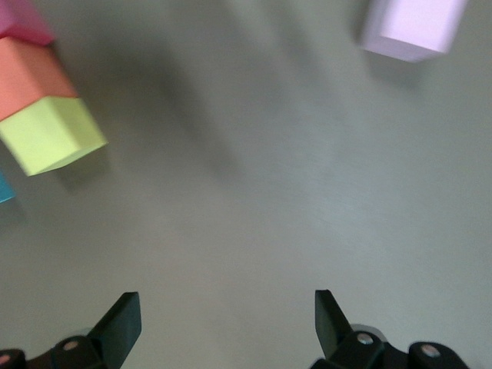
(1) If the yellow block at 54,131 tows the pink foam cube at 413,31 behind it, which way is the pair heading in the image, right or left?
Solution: left
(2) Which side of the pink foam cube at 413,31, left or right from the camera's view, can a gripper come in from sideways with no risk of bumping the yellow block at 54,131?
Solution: right
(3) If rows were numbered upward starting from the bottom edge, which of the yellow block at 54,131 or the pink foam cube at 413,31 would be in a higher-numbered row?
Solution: the pink foam cube
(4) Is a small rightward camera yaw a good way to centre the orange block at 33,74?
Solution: no
